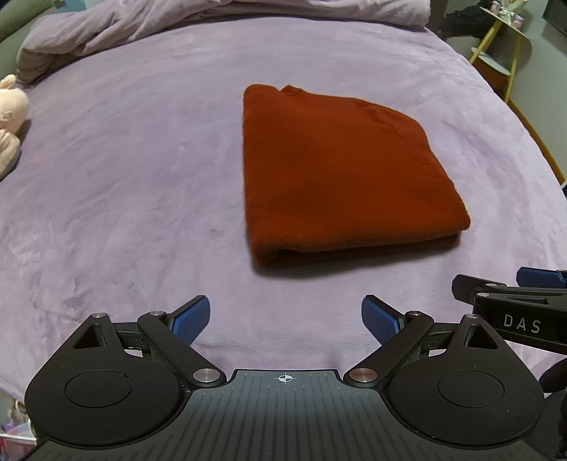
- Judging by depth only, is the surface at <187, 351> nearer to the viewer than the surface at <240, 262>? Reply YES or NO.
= YES.
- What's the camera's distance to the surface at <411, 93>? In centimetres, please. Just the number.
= 40.6
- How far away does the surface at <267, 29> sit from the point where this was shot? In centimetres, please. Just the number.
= 55.8
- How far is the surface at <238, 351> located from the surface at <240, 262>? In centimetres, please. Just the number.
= 8.2
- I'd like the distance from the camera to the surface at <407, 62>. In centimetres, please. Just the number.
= 48.1
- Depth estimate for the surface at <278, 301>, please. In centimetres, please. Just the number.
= 22.6
